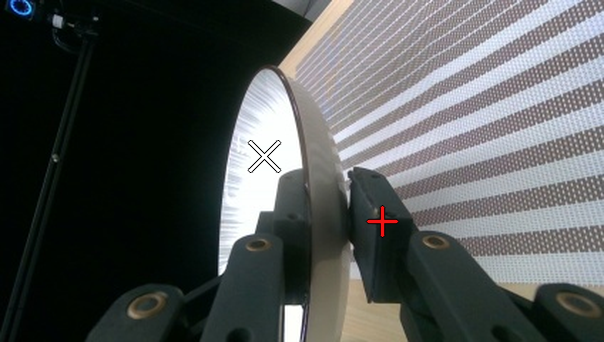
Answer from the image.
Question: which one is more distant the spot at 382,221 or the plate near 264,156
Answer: plate near 264,156

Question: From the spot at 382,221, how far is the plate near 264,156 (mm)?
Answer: 154

